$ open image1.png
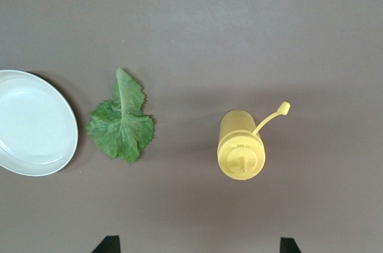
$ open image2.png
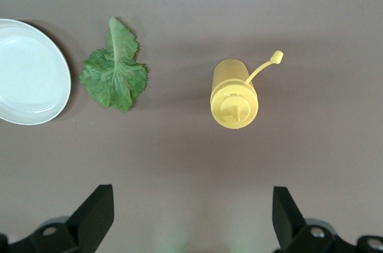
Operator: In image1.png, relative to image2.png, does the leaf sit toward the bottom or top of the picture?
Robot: Bottom.
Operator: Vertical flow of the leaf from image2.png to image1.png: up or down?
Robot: Down.
